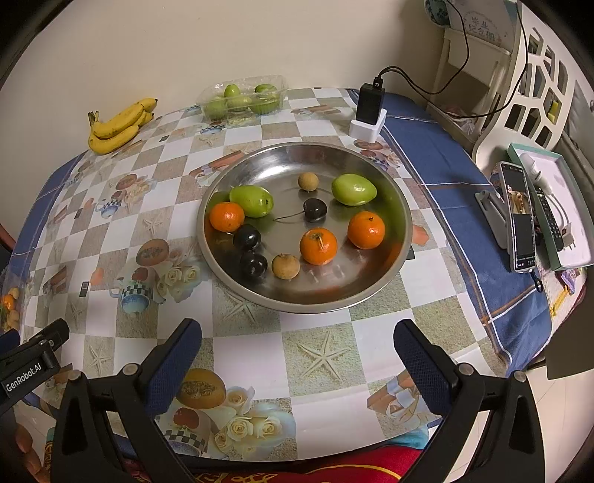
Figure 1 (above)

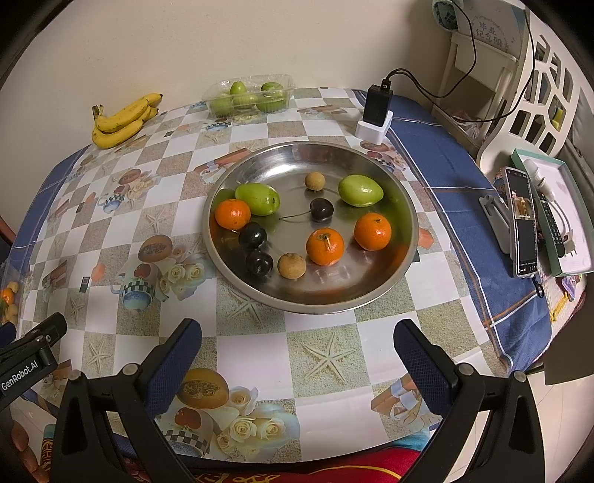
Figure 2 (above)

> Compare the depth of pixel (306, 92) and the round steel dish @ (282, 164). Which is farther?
pixel (306, 92)
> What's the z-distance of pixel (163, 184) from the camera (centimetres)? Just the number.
30.3
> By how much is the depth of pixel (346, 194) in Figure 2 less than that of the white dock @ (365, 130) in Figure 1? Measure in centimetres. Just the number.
8.1
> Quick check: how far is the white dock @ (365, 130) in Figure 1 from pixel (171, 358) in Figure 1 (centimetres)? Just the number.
40.2
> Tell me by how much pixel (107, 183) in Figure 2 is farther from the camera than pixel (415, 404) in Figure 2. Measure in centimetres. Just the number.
16.4
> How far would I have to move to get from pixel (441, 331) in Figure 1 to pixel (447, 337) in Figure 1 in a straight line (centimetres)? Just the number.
1.0
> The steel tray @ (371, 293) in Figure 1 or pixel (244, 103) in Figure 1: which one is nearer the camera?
steel tray @ (371, 293) in Figure 1
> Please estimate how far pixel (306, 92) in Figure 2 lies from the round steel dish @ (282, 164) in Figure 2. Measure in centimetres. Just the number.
32.2
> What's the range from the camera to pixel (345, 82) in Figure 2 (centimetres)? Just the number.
46.7
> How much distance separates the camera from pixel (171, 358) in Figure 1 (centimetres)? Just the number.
7.4
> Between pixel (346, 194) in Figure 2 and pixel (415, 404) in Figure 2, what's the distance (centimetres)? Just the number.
23.6
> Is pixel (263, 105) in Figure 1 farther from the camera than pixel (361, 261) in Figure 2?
yes
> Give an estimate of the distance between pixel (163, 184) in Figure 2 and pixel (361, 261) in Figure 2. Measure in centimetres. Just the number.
31.1
